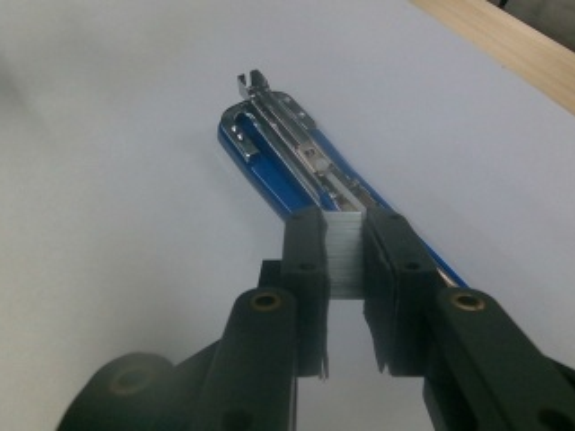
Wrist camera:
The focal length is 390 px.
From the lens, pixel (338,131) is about 272 mm away.
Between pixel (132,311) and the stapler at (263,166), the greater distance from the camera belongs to the stapler at (263,166).
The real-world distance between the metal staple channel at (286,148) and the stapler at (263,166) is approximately 21 mm.
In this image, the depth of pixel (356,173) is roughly 227 mm.
